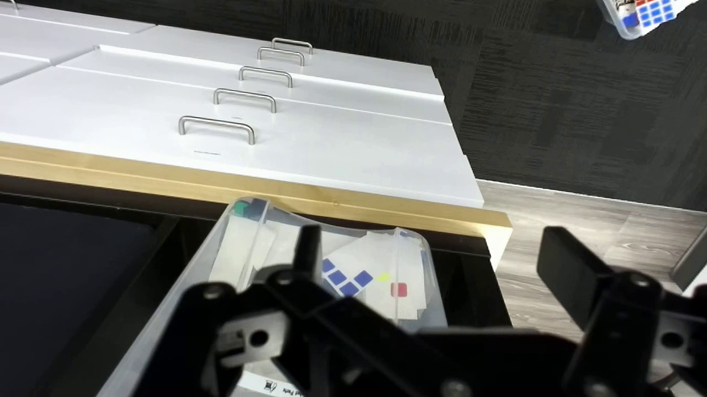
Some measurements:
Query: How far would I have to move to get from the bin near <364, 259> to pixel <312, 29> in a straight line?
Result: About 101.1 cm
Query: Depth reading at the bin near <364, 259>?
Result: About 42.9 cm
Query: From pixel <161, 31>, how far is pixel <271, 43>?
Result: About 29.3 cm
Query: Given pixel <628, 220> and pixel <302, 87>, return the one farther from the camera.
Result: Pixel <628, 220>
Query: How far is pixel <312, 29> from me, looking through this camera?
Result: About 124.1 cm
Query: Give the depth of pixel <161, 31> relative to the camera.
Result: About 110.3 cm
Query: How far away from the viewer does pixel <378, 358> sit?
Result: About 7.9 cm
